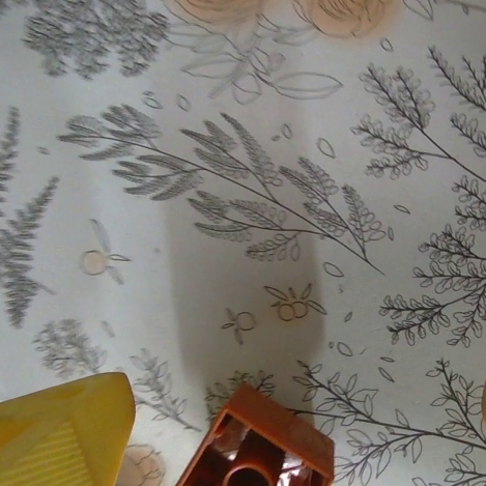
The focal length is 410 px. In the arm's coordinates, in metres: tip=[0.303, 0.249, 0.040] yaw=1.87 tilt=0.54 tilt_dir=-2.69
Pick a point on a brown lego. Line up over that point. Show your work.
Brown lego: pixel (255, 445)
Spot straight below the gripper: (315, 365)
Offset right in the image ~ -0.016 m
Offset up in the image ~ -0.018 m
Image right, in the arm's axes = (cos(yaw), sin(yaw)) = (cos(1.87), sin(1.87)) = (-0.295, 0.956)
Image up, in the arm's axes = (-sin(yaw), cos(yaw)) = (-0.956, -0.295)
Move = offset right * image right + offset up * image up = -0.016 * (-0.295, 0.956) + (-0.018) * (-0.956, -0.295) = (0.022, -0.010) m
Goal = tip + move = (0.303, 0.249) + (0.022, -0.010) = (0.325, 0.239) m
Distance to move = sqrt(0.022**2 + (-0.010)**2) = 0.024 m
Lined up before moving (within 0.02 m)? 0.024 >= 0.02, so no
